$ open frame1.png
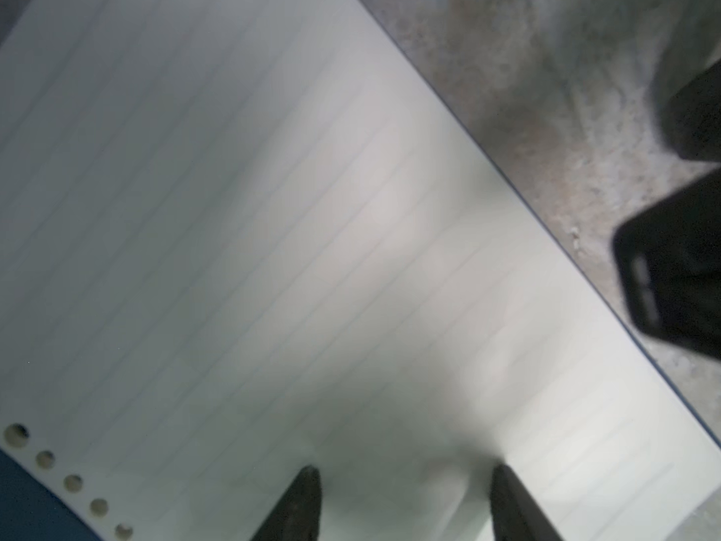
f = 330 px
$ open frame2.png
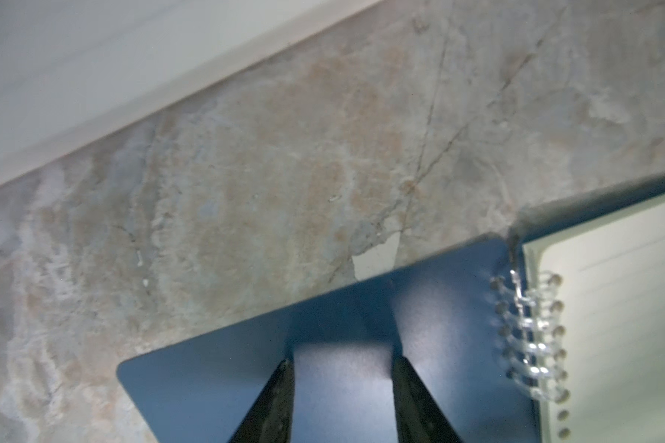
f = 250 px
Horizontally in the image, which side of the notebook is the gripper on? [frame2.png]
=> Left
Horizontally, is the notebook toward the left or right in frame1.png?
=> Left
